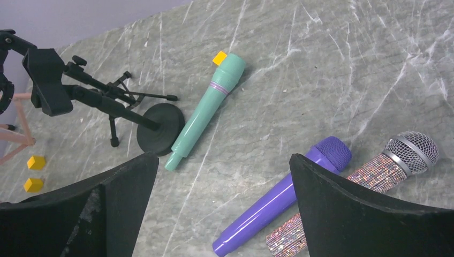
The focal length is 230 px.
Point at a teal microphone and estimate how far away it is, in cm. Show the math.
Position in the image: (231, 62)
Edges: (184, 157), (233, 54)
Size in the image = sqrt((233 - 184)^2 + (157 - 54)^2) = 114 px
Actual size ≈ 19.9 cm
Distance from the camera = focal length * actual size / size in the image = 230 * 19.9 / 114 = 40.1 cm
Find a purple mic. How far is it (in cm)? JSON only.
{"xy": [330, 153], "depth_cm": 29.3}
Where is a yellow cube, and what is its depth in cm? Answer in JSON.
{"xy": [33, 184], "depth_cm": 55.7}
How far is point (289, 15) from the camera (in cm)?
43.1
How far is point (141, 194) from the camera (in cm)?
12.5
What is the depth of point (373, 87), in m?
0.34
